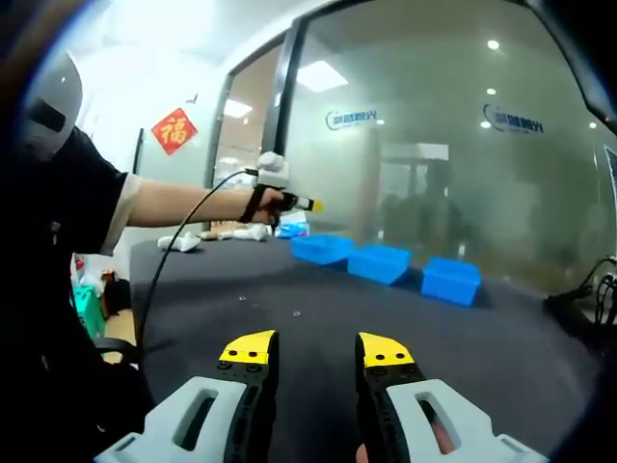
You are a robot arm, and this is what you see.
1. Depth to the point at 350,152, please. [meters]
0.746 m
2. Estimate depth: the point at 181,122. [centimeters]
125.9 cm
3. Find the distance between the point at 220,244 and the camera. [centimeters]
62.1 cm
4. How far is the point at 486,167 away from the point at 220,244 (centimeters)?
88.7 cm
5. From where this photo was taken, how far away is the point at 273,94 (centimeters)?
94.2 cm
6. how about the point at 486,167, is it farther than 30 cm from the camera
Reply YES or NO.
YES
